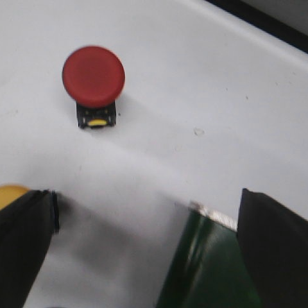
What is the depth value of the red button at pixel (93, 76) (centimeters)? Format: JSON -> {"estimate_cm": 19.2}
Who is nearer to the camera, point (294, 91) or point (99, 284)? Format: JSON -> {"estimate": "point (99, 284)"}
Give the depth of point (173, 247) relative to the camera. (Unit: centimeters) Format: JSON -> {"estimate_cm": 25.5}
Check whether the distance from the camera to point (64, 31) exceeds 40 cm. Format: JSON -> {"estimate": false}
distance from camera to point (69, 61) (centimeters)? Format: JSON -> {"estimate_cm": 19.2}
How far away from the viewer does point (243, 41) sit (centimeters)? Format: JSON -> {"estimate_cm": 29.4}
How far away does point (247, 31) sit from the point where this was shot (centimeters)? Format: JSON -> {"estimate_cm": 29.6}
